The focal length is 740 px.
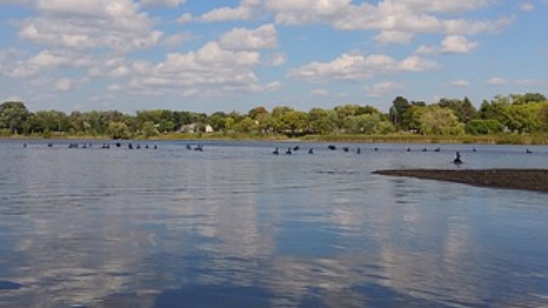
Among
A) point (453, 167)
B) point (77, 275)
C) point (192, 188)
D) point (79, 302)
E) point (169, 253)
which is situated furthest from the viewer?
point (453, 167)

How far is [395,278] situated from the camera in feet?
60.1

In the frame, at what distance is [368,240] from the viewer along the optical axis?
25.0 metres

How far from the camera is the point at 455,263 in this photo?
67.7ft

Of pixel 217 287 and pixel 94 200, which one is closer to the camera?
pixel 217 287

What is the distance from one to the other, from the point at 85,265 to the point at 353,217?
1492 cm

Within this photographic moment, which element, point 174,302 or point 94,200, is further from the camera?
point 94,200

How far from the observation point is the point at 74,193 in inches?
1688

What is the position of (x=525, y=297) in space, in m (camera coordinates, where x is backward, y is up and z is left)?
(-16.43, -3.16, -5.56)

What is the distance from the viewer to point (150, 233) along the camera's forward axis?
2597 cm

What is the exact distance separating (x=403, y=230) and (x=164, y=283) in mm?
12578

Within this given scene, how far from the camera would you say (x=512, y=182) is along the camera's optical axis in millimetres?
53638

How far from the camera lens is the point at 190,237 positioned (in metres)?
25.4

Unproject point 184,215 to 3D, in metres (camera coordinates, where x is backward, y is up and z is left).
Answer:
(-32.09, -2.66, 3.89)

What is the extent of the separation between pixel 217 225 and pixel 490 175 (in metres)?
36.8

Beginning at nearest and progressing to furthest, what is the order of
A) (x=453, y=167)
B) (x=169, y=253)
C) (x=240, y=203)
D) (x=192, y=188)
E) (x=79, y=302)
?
(x=79, y=302)
(x=169, y=253)
(x=240, y=203)
(x=192, y=188)
(x=453, y=167)

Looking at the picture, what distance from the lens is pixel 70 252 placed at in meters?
21.8

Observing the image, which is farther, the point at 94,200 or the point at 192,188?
the point at 192,188

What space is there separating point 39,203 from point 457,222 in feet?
66.0

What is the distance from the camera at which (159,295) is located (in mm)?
16192

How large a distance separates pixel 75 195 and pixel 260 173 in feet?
83.0

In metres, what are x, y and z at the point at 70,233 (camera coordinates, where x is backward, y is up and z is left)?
(-25.76, -2.77, 7.04)

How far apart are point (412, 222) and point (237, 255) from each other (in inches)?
430
